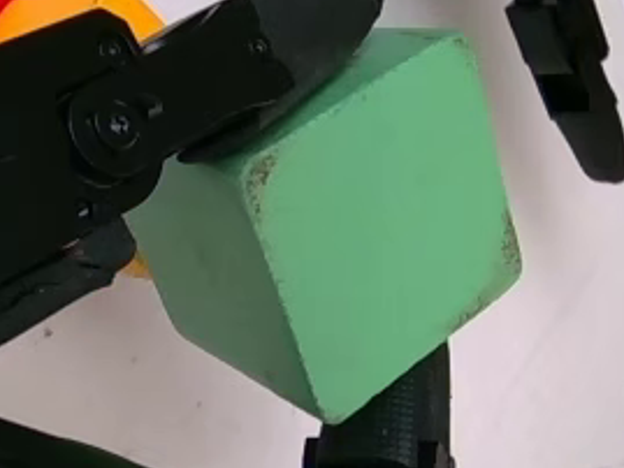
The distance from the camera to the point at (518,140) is 19 inches.
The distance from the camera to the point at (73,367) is 12 inches.
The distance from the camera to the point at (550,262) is 20 inches.
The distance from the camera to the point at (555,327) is 21 inches.
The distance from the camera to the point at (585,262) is 22 inches.
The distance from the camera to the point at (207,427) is 14 inches.
